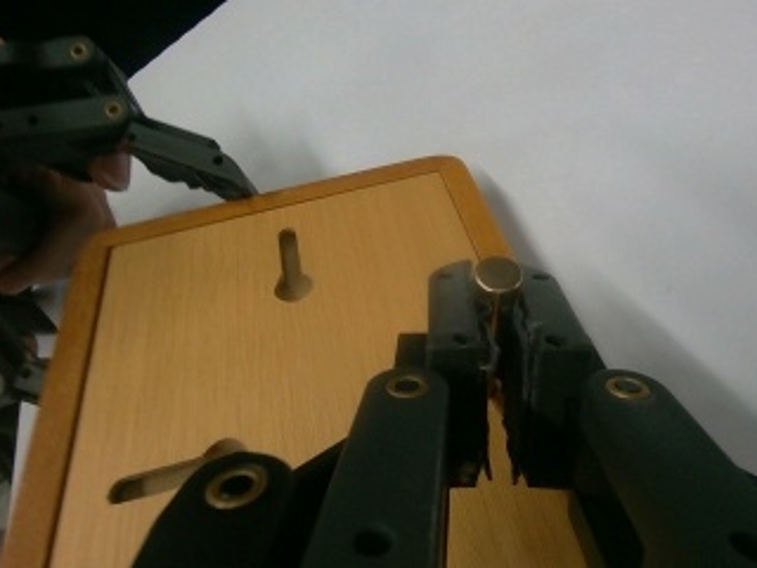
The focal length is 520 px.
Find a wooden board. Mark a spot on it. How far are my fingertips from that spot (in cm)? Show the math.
Where the fingertips would meet: at (477, 313), depth ≈ 11.2 cm
Wooden board: at (199, 360), depth ≈ 12.7 cm
Forward = object depth − fingertip depth = 12.7 − 11.2 = 1.5 cm
Right of the fingertips ≈ -6.7 cm
Down from the fingertips ≈ 1.3 cm
Distance = √(forward² + right² + down²) = √(1.5² + (-6.7)² + 1.3²) = 7.0 cm
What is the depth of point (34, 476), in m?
0.11
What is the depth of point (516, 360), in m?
0.08
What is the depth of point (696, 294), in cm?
13.0
